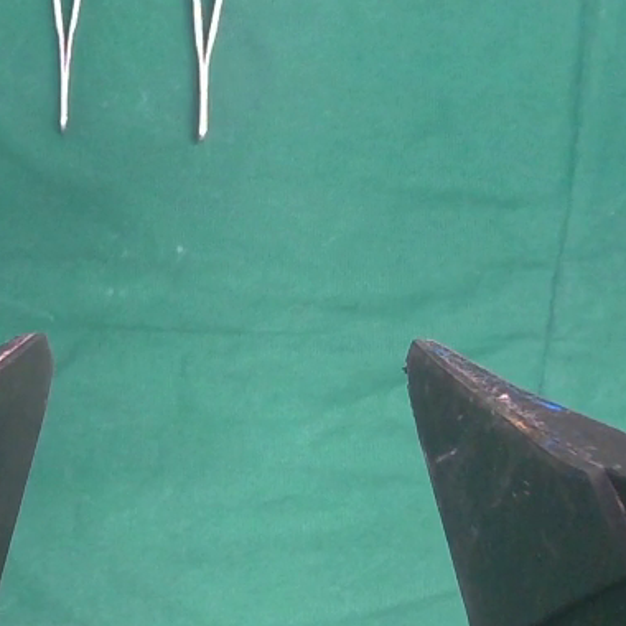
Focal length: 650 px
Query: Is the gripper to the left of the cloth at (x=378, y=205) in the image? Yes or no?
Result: Yes.
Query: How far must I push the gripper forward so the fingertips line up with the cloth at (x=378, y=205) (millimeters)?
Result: 122 millimeters.
